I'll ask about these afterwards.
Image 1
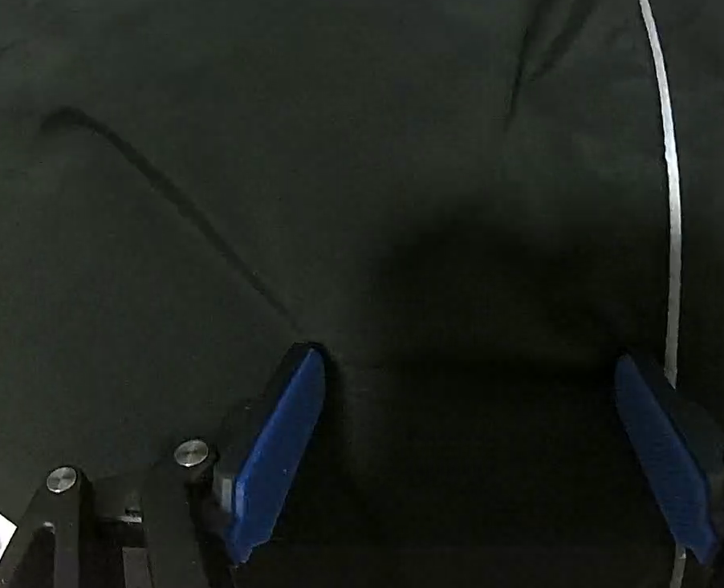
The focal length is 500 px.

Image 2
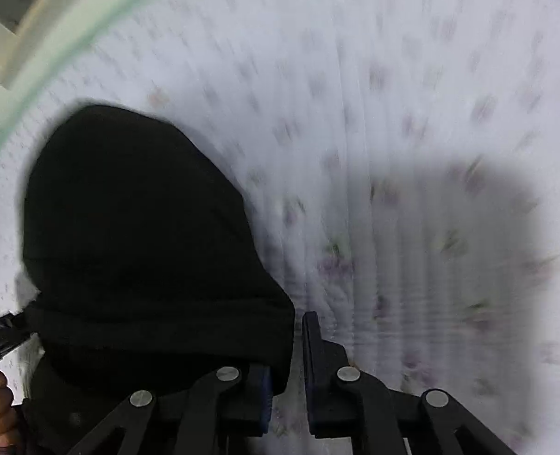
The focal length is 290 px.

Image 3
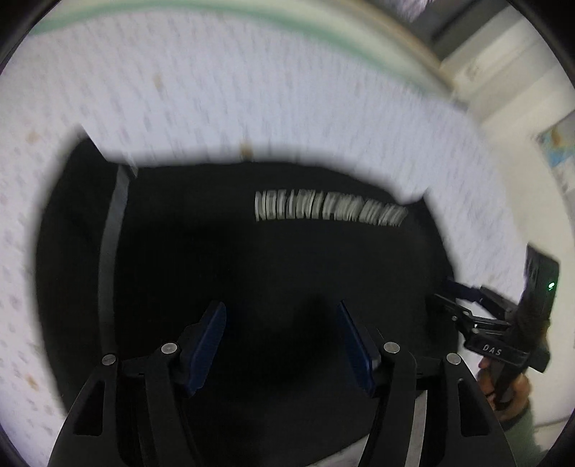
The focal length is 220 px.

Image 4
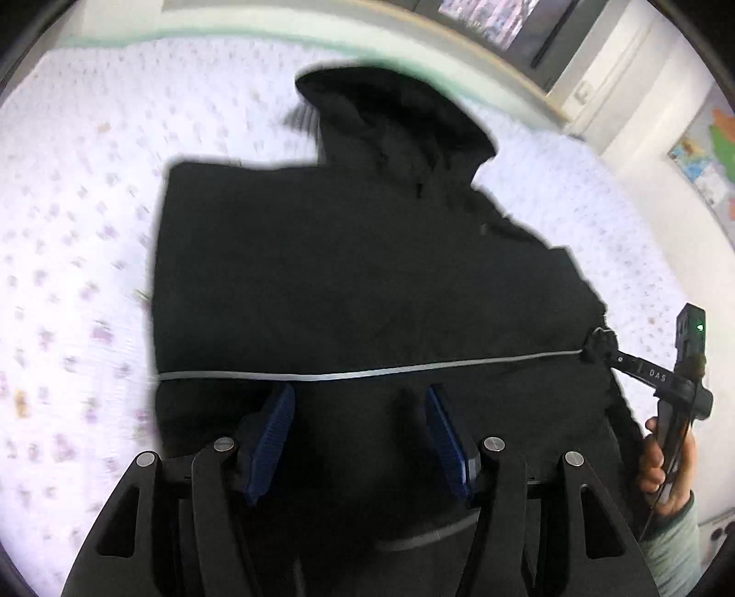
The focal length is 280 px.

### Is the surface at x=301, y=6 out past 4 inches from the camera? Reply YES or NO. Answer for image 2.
YES

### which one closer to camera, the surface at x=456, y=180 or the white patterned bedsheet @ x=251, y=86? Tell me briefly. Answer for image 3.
the white patterned bedsheet @ x=251, y=86

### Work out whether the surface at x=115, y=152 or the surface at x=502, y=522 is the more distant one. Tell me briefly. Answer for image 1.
the surface at x=115, y=152

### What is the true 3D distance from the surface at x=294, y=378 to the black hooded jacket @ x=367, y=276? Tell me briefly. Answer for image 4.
About 2.9 inches, straight-line.

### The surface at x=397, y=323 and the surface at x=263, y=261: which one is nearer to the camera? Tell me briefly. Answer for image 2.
The surface at x=397, y=323, by the look of it.

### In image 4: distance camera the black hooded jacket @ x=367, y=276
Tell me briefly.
6.6 inches from the camera.

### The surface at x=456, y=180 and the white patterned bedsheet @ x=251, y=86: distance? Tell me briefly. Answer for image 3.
Straight line: 23.9 inches.

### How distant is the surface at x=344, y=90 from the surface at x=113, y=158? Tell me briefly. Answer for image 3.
Around 19.4 inches.

